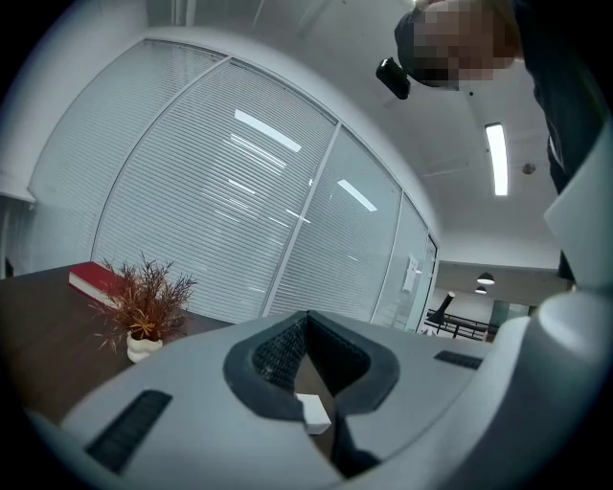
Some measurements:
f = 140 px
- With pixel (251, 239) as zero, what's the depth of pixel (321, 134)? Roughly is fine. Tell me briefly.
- The distance from the camera to pixel (321, 134) exceeds that to pixel (251, 239) by 18 centimetres.
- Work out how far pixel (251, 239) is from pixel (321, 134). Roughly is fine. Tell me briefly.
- Pixel (251, 239) and pixel (321, 134) are 90 centimetres apart.
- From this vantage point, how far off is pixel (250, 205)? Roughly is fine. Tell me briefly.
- The depth of pixel (250, 205) is 72 centimetres.
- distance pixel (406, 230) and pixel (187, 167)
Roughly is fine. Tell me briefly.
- Pixel (406, 230) and pixel (187, 167) are 203 centimetres apart.
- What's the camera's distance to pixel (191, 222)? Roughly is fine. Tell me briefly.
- The depth of pixel (191, 222) is 58 centimetres.
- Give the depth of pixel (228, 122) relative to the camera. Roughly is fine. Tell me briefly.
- Along the camera's viewing axis, pixel (228, 122) is 61 centimetres out.
